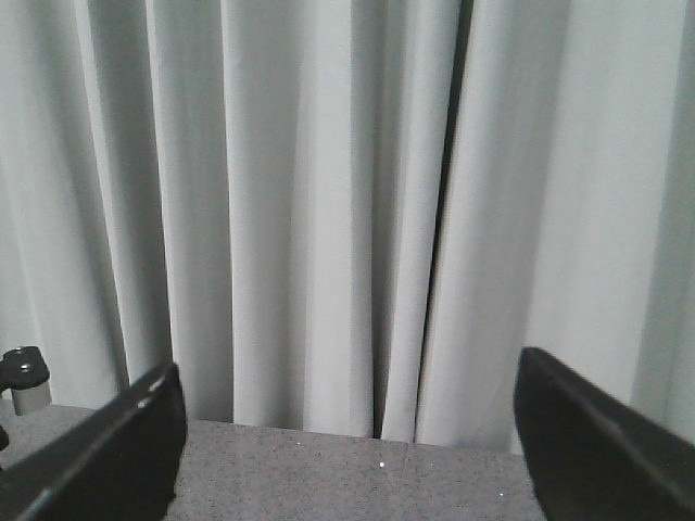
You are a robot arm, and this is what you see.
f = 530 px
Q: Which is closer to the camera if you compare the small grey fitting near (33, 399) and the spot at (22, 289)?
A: small grey fitting near (33, 399)
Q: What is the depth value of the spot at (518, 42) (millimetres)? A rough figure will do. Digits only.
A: 569
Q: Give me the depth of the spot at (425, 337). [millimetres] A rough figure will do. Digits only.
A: 649
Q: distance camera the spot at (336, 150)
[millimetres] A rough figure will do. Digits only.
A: 615
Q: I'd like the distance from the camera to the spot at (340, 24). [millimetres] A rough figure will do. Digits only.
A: 580
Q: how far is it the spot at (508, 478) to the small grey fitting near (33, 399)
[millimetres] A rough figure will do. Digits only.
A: 483
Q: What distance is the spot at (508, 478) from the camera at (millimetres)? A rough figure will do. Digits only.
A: 601
